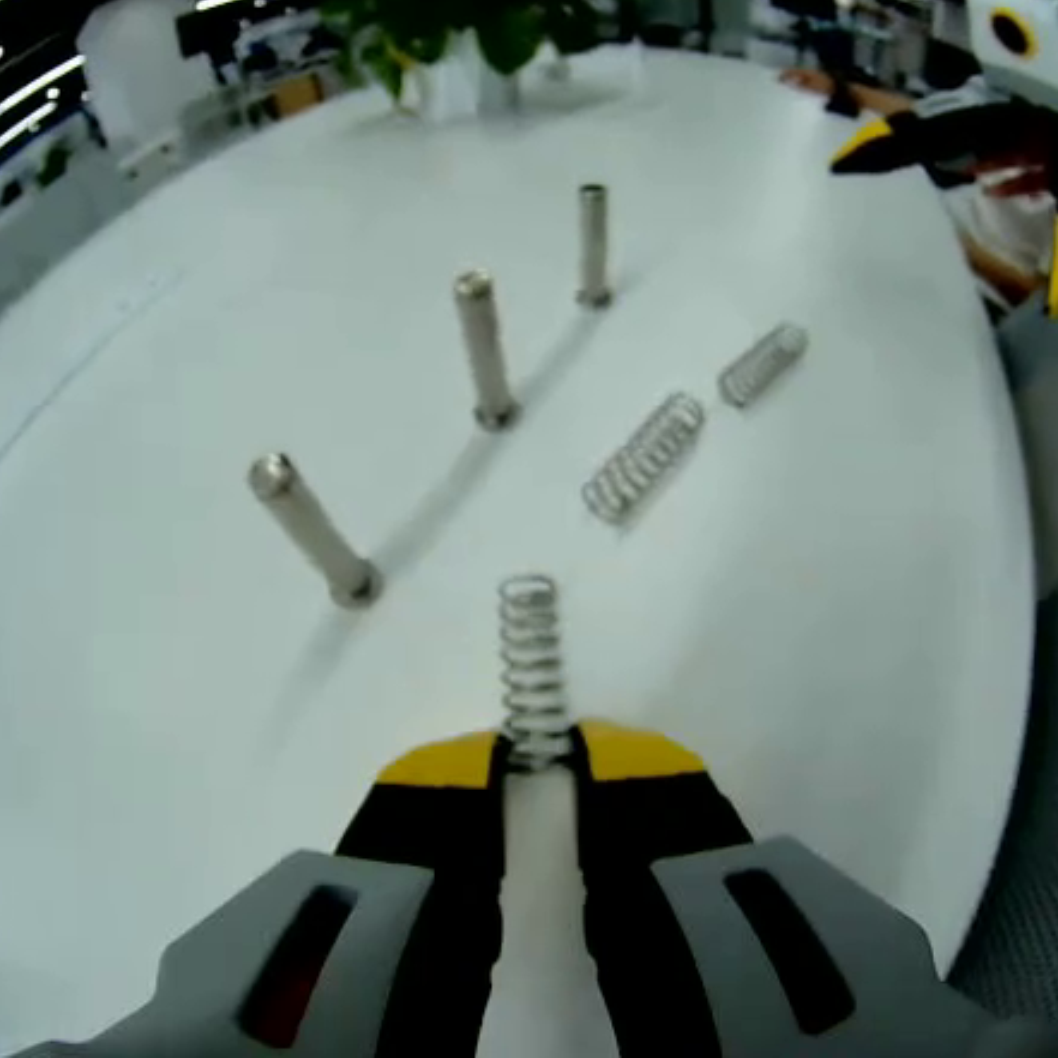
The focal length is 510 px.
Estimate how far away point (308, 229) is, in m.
0.33
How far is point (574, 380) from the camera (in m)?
0.20
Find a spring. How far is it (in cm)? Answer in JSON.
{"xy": [536, 699], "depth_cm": 12.4}
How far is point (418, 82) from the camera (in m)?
0.47
